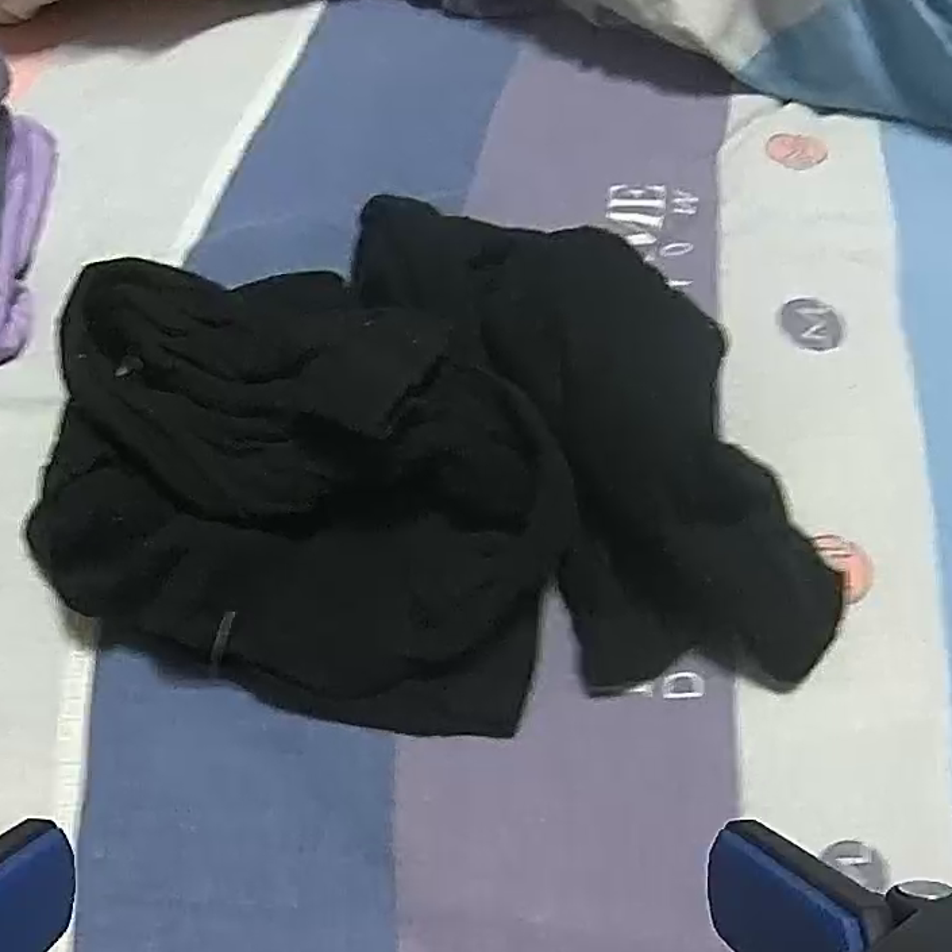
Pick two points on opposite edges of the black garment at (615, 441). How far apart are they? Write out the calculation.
Real size ≈ 26.5 cm
Edges: (489, 224), (747, 667)
Size in pixels = √((747 - 489)² + (667 - 224)²) = 513 px
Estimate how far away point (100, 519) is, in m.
0.47
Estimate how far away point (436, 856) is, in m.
0.47
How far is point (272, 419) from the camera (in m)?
0.48
